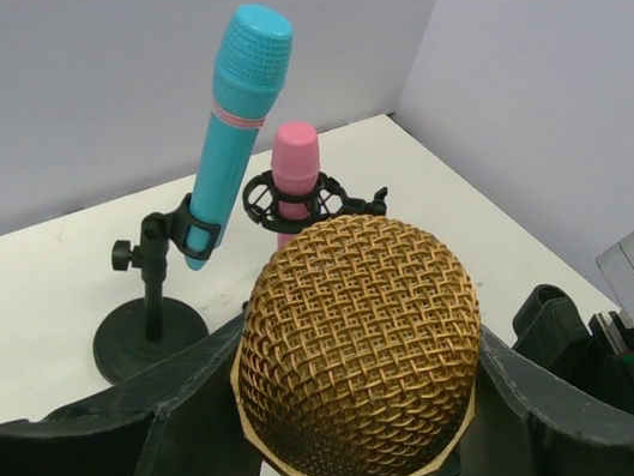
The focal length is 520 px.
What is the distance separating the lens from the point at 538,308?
0.217 m

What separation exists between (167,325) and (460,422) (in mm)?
521

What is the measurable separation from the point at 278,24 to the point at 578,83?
617 mm

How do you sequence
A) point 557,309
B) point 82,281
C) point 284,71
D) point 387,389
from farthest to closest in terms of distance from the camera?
point 82,281 > point 284,71 > point 557,309 > point 387,389

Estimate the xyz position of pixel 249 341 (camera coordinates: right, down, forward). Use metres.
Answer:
(-0.013, 0.020, 0.102)

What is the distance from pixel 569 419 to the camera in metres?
0.066

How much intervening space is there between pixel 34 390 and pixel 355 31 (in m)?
0.640

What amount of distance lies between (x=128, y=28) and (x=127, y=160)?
17.9 cm

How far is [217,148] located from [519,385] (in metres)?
0.322

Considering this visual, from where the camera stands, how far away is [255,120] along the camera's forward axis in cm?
35.8

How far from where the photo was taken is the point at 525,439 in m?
0.067

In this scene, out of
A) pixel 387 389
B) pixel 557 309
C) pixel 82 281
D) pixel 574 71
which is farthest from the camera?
pixel 574 71

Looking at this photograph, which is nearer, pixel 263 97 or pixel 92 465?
pixel 92 465

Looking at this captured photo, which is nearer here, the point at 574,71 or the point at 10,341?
the point at 10,341

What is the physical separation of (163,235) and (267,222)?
9.4 cm

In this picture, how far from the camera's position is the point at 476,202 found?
88.6cm

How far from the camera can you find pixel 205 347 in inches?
4.33

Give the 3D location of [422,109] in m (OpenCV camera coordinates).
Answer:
(0.207, -0.250, 1.004)

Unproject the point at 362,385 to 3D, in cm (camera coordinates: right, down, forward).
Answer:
(0.8, 2.6, 9.1)

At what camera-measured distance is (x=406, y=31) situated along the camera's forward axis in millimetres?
898

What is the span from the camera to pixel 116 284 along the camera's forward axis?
2.053ft

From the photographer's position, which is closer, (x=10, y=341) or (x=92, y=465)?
(x=92, y=465)

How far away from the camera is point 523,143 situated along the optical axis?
2.835ft
